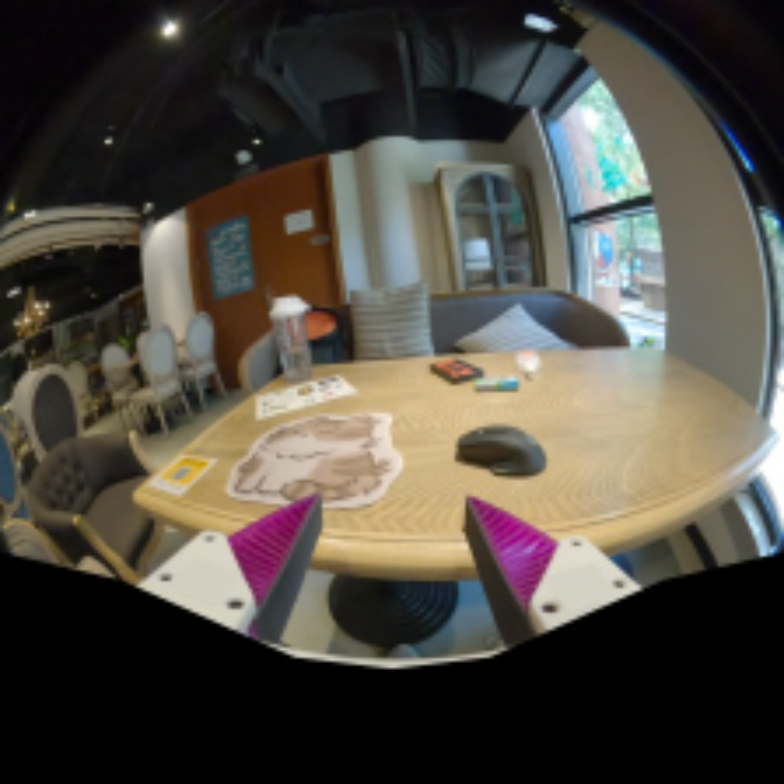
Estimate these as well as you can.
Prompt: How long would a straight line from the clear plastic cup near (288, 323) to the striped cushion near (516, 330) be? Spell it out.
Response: Forty-six inches.

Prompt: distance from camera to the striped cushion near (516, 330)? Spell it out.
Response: Fifty-eight inches.

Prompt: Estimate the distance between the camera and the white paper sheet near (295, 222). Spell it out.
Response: One hundred ten inches.

